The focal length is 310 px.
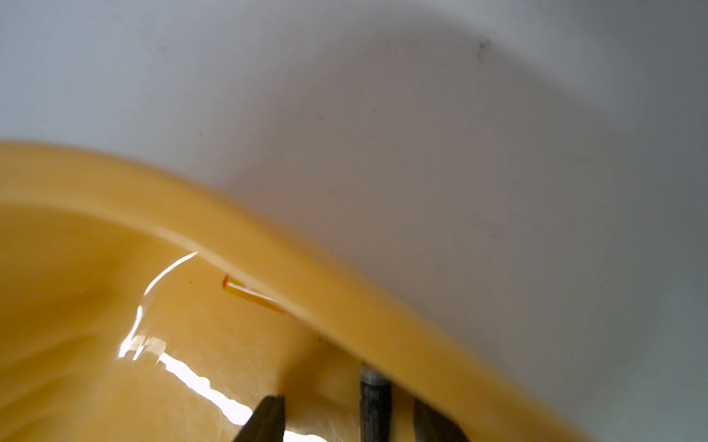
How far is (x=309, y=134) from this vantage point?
0.090 m

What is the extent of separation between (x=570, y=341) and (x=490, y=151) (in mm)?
61

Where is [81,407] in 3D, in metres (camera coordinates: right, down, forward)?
(-0.085, 0.054, 0.092)

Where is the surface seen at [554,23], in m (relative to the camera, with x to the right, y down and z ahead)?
(0.055, -0.050, 0.089)

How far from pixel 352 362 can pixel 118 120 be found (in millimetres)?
96

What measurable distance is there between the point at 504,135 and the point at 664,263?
0.201ft

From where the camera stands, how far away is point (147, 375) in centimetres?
9.4

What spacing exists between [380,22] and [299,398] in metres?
0.106

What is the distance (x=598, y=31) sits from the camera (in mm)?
90

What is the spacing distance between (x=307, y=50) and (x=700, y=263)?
0.130m

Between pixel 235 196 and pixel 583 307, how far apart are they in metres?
0.110

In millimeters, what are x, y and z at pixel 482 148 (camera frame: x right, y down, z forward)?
(37, -19, 92)

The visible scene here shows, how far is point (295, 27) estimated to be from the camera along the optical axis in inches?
3.44

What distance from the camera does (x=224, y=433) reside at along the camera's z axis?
9.7 cm

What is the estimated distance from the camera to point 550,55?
0.295 feet

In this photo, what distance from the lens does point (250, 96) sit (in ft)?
0.291

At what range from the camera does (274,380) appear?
95mm

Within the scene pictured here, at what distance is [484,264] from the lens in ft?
0.312
